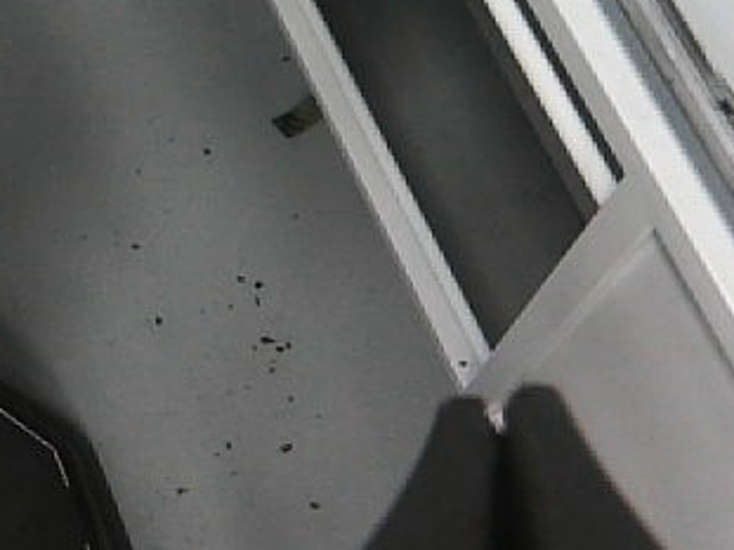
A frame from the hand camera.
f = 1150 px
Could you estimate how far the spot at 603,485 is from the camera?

92 millimeters.

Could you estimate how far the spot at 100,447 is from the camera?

1080 millimeters.

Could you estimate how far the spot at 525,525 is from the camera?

90 millimeters.

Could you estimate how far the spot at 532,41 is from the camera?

427 millimeters.

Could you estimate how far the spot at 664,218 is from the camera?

359 millimeters.

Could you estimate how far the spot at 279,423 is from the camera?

1101 millimeters.

